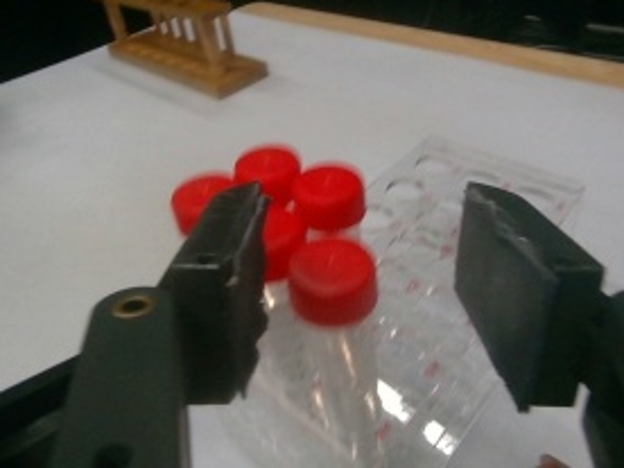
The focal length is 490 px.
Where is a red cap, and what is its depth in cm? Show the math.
Location: (333, 279)
Endpoints: (290, 281), (374, 281)
Span in pixels = 374 − 290 = 84 px
Physical span ≈ 2.1 cm
Distance = focal length × physical span / span in pixels = 490 × 2.1 / 84 = 12.2 cm
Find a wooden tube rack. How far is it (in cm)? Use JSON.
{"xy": [182, 48], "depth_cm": 57.8}
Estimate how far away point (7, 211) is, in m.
0.375
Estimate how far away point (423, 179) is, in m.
0.230
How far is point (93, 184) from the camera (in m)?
0.391
